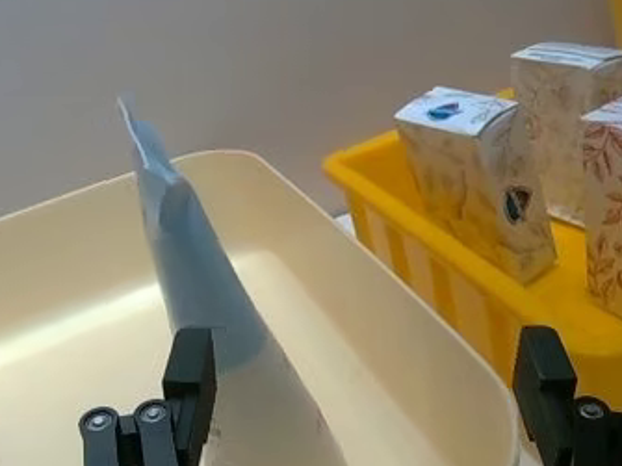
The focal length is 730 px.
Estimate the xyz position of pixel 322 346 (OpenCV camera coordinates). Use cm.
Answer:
(0.6, 5.9, 38.1)

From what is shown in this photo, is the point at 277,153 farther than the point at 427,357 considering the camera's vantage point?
Yes

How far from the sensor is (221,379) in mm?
207

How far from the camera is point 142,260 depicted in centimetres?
47.4

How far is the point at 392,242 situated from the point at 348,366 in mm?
67

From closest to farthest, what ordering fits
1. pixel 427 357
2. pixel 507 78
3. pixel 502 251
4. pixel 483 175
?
1. pixel 427 357
2. pixel 483 175
3. pixel 502 251
4. pixel 507 78

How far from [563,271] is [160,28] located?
0.273m

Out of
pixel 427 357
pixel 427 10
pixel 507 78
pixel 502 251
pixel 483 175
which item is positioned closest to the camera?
pixel 427 357

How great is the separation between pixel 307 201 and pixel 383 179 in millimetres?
87

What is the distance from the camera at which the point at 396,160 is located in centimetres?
44.1

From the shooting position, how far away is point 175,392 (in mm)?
170

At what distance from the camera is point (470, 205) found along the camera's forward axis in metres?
0.365

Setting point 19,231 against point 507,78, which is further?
point 507,78

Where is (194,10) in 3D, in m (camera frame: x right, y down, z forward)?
(-0.071, -0.135, 0.443)

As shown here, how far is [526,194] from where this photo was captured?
0.363 meters

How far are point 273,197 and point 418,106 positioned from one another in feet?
0.337

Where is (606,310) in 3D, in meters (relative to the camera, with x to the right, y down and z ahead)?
(0.145, 0.038, 0.352)

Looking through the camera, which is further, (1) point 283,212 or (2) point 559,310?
(1) point 283,212

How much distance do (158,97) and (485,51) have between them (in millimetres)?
236

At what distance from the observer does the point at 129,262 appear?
47.1 centimetres

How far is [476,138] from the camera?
334 millimetres

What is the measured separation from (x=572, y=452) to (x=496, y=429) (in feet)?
0.243

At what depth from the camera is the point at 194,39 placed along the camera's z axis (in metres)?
0.450
